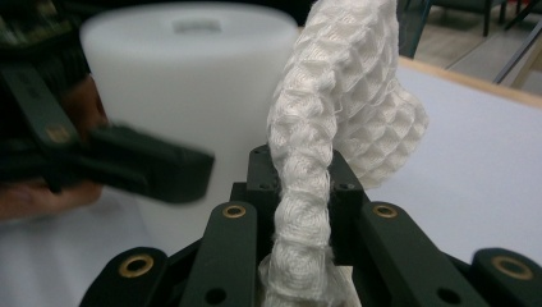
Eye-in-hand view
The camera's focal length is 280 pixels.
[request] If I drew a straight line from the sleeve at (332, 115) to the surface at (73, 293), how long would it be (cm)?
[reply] 18.6 cm.
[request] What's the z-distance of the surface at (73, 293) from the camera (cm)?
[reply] 16.6 cm.
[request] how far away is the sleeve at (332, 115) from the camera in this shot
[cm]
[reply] 8.7 cm.
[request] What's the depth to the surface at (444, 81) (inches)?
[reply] 14.9 in.
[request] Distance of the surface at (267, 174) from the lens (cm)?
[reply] 8.9 cm.
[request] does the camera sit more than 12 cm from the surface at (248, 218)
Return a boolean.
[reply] False
